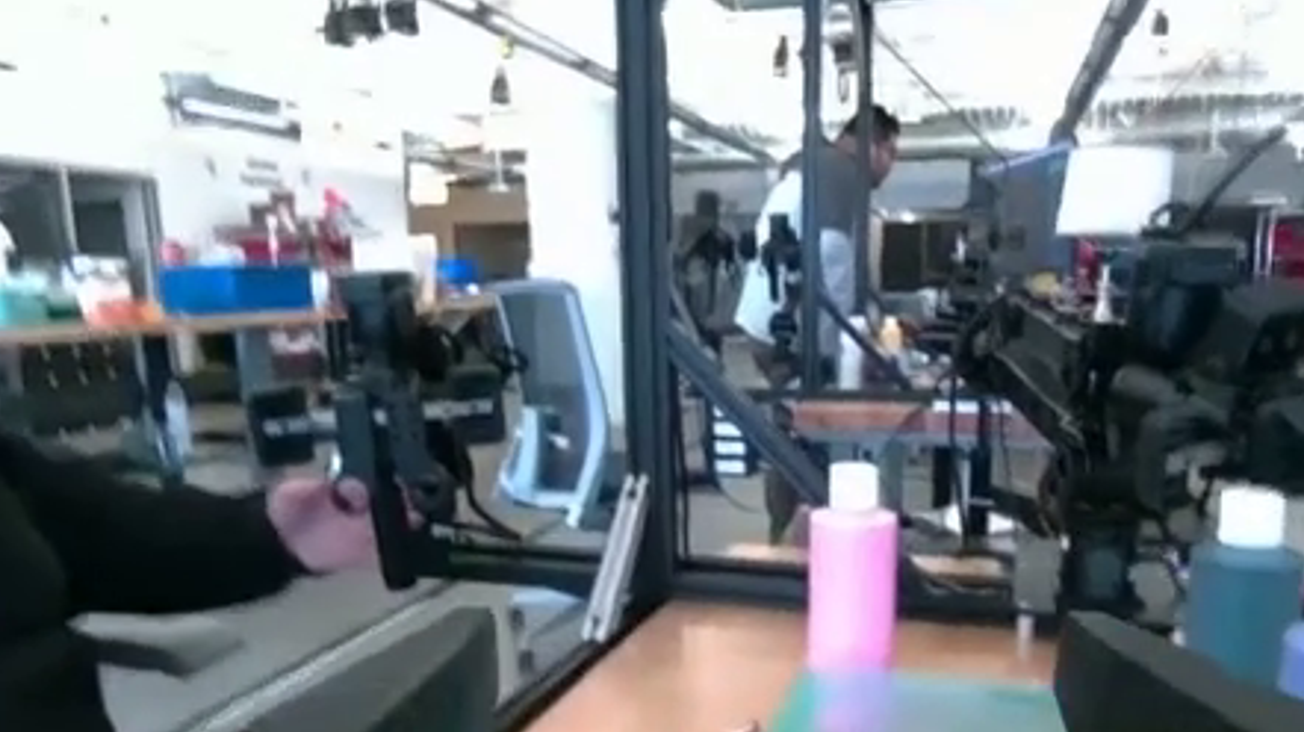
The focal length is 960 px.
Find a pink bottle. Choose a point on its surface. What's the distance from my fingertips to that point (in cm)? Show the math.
Where the fingertips would meet: pixel (790, 651), depth ≈ 10.9 cm
Pink bottle: pixel (851, 526), depth ≈ 53.3 cm
Ahead = object depth − fingertip depth = 53.3 − 10.9 = 42.4 cm
Right of the fingertips ≈ 7.5 cm
Down from the fingertips ≈ 0.3 cm
Total distance = √(ahead² + right² + down²) = √(42.4² + 7.5² + 0.3²) = 43.1 cm
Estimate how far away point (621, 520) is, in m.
0.806
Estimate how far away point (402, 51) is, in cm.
487.9
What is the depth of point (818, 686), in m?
0.496
